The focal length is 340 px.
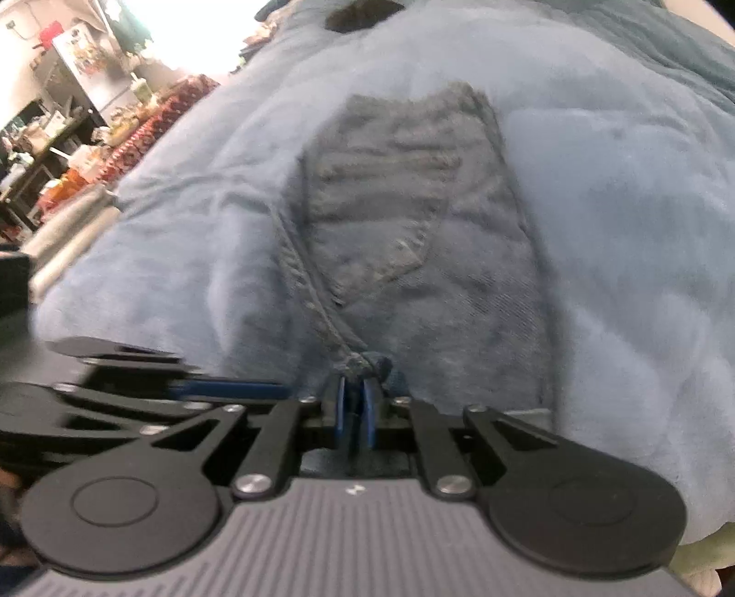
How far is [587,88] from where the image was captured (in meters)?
0.222

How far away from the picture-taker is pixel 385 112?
31.8cm

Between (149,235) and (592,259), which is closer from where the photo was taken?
(592,259)

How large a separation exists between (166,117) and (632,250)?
166.1cm

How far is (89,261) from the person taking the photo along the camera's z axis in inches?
13.75

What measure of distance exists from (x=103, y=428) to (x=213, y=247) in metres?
0.227

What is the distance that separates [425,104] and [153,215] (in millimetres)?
372

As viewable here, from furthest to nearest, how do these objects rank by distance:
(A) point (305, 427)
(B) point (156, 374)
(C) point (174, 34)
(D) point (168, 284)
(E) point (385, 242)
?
(C) point (174, 34) → (D) point (168, 284) → (E) point (385, 242) → (B) point (156, 374) → (A) point (305, 427)

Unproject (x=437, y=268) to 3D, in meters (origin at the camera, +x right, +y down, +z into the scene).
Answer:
(0.046, -0.018, 0.185)

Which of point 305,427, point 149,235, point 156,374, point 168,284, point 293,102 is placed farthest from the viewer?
point 293,102

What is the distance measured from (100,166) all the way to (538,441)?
57.68 inches

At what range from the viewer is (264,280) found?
0.723 ft

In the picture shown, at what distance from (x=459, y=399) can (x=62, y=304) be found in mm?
421

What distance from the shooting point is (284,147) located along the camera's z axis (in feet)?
1.282

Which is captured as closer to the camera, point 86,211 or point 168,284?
point 168,284

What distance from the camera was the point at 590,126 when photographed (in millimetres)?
193

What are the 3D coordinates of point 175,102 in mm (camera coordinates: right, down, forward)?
(-832, -926, 1242)

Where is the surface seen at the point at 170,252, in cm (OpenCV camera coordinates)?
(-19.3, -5.1, 32.1)

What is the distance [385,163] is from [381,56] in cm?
36.2

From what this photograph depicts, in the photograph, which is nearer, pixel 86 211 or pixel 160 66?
pixel 86 211

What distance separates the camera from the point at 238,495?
5.1 cm

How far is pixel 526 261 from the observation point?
0.541 feet

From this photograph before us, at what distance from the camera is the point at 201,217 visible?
35.1cm
